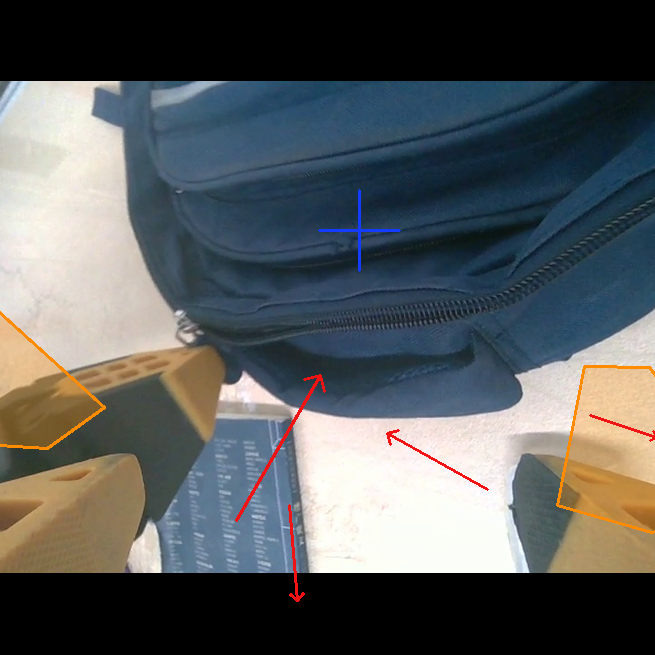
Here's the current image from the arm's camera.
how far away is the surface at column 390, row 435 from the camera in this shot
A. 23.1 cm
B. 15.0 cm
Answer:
A. 23.1 cm
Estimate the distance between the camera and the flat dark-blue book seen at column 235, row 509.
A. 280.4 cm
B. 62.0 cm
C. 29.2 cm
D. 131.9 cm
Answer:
C. 29.2 cm
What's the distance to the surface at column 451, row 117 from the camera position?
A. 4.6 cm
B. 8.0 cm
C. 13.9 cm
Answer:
C. 13.9 cm
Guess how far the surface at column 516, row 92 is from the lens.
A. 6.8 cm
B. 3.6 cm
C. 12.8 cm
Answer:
C. 12.8 cm
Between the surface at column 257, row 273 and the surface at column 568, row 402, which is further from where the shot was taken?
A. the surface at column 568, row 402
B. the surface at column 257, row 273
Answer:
B. the surface at column 257, row 273
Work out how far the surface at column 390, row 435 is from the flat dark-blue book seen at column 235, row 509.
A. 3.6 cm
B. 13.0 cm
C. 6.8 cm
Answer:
B. 13.0 cm
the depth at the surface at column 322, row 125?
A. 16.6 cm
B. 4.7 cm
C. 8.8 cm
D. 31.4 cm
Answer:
A. 16.6 cm
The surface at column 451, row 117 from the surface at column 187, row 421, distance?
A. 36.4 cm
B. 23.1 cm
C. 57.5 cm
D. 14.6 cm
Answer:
D. 14.6 cm
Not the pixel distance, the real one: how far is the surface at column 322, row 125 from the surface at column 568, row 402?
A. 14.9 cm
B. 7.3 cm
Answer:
A. 14.9 cm
